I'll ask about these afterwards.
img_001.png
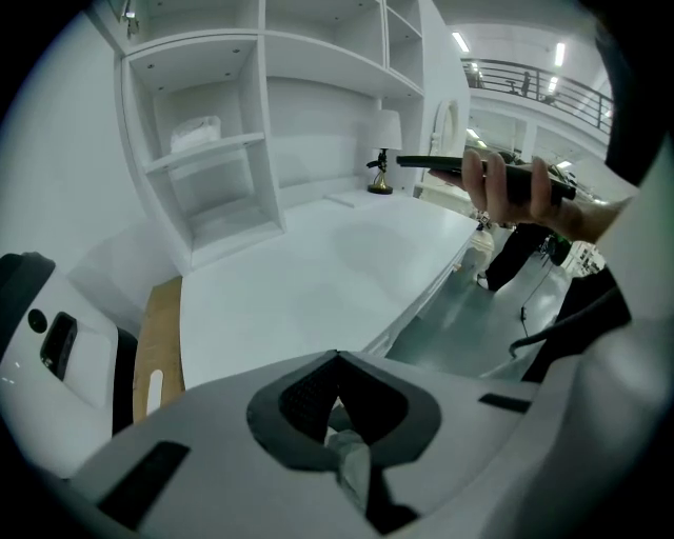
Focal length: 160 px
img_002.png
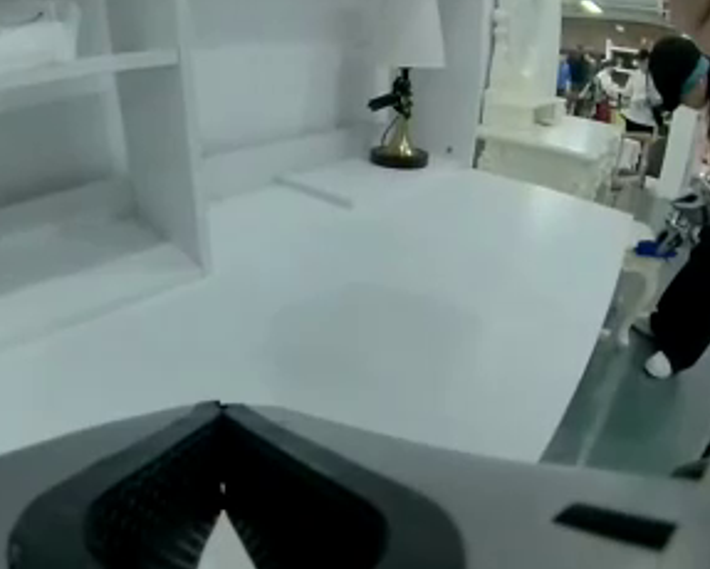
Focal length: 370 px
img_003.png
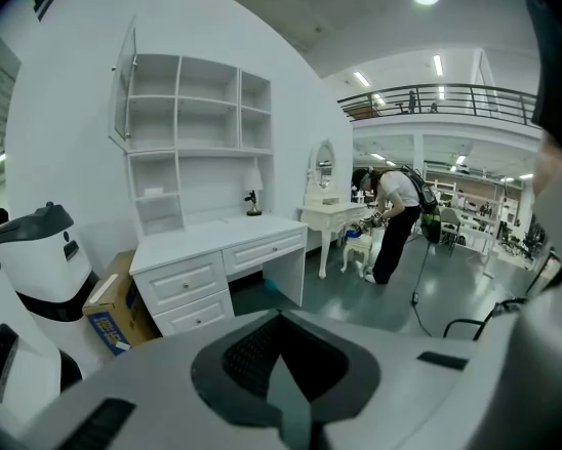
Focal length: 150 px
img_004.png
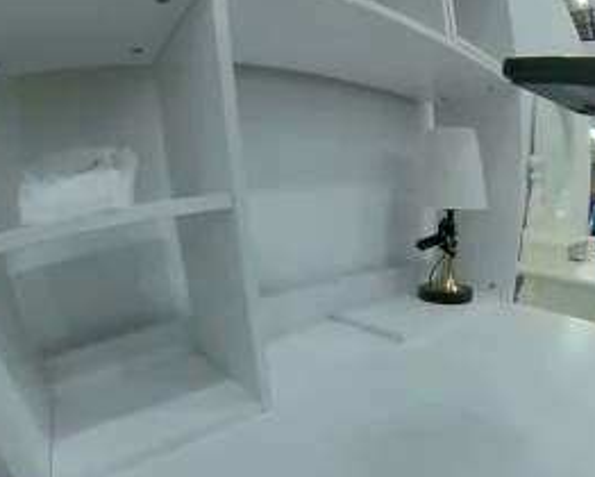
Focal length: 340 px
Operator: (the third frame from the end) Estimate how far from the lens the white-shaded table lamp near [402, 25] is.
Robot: About 694 millimeters.
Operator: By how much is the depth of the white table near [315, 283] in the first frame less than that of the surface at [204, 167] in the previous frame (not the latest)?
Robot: 868 millimeters.
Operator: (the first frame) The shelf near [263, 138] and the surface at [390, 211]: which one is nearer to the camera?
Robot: The shelf near [263, 138].
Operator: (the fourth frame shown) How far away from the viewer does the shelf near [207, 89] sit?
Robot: About 395 millimeters.
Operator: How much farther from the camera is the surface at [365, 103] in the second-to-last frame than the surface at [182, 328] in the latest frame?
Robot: 3046 millimeters.
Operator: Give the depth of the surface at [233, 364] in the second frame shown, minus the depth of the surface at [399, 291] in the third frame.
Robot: -1100 millimeters.
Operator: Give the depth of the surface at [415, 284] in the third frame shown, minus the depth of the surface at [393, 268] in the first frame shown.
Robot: 1182 millimeters.
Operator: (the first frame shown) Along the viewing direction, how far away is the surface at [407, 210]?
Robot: About 621 millimeters.
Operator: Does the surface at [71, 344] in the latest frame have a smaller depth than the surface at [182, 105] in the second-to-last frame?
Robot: Yes.
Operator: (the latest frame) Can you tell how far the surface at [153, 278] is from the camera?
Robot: About 579 millimeters.
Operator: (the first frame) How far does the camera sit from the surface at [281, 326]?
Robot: About 226 millimeters.
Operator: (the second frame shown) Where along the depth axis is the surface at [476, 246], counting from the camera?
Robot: About 578 millimeters.
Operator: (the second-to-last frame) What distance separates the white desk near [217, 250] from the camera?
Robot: About 711 millimeters.
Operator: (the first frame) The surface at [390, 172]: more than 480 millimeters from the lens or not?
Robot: Yes.
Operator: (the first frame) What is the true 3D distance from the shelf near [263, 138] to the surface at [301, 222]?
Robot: About 276 millimeters.
